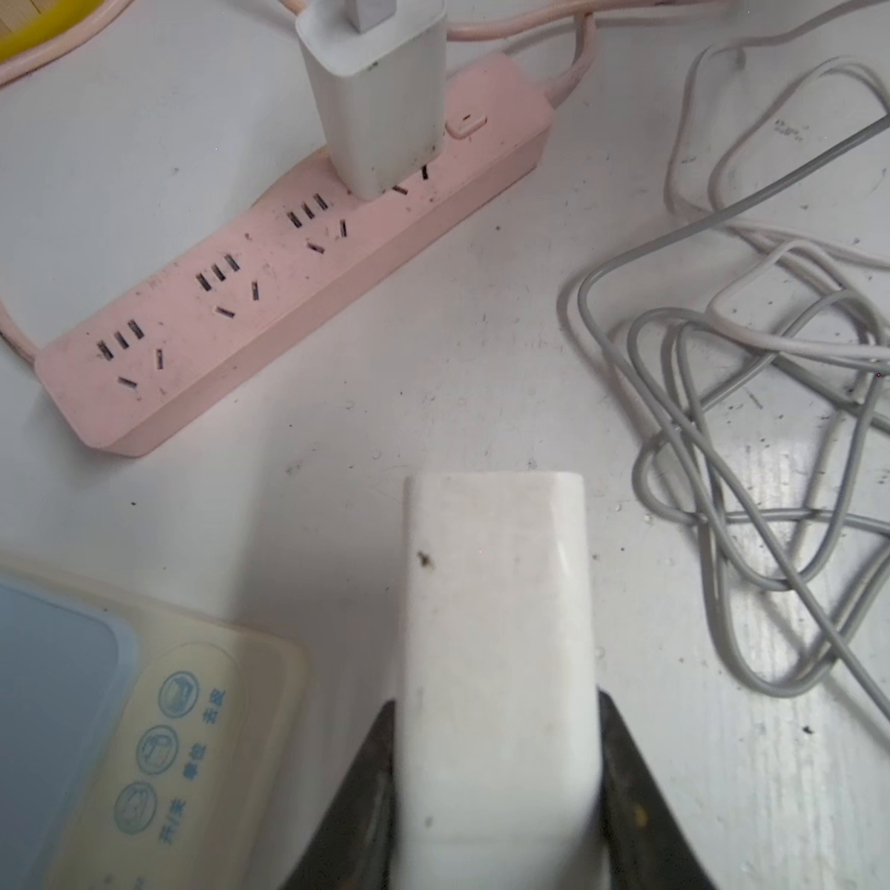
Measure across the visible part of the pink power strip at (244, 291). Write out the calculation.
Real span ≈ 22.9 cm
Opposite edges: (67, 420), (532, 83)
Span in the image = sqrt((532 - 67)^2 + (420 - 83)^2) = 574 px
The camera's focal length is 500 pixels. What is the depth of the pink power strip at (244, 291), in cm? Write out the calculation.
Depth = focal length * real span / span in the image = 500 * 22.9 / 574 = 19.9 cm
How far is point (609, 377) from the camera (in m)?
0.21
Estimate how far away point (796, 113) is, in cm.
25.6
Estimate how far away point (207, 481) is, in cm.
20.1
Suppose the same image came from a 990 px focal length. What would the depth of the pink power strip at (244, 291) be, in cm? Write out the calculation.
Depth = focal length * real span / span in the image = 990 * 22.9 / 574 = 39.5 cm
